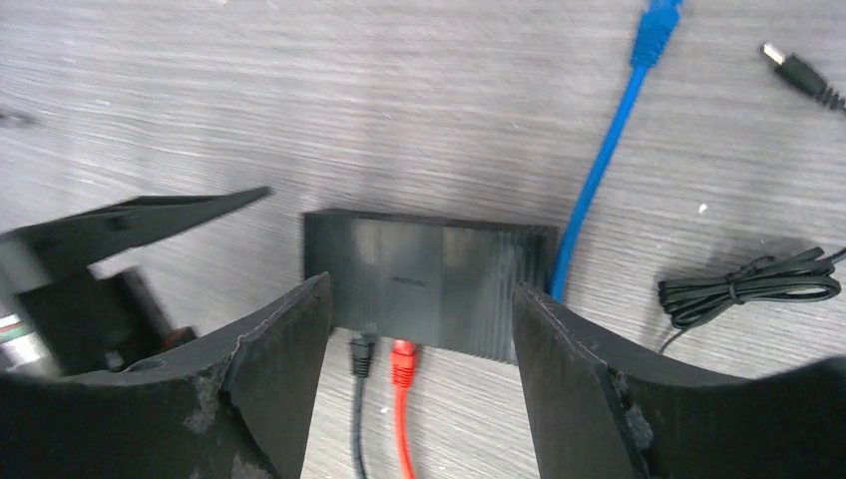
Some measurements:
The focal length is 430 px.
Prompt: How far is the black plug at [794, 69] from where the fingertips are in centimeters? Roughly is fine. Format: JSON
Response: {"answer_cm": 17}

